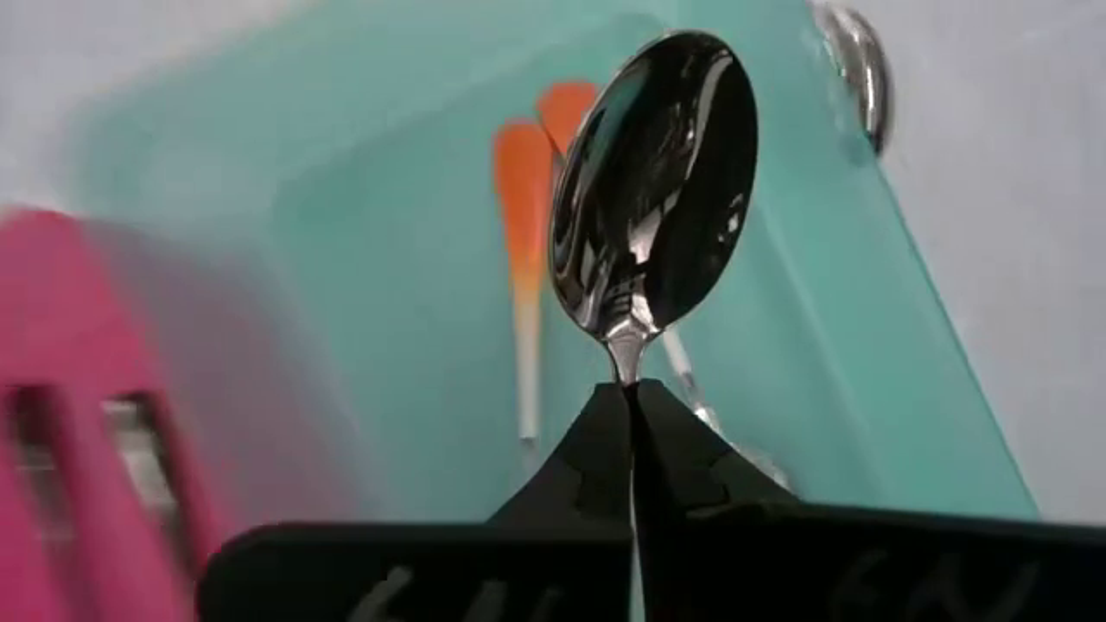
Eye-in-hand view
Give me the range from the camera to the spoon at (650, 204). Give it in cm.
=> 10.4 cm
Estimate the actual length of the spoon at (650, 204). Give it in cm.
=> 6.0 cm
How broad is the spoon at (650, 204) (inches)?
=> 1.5 in
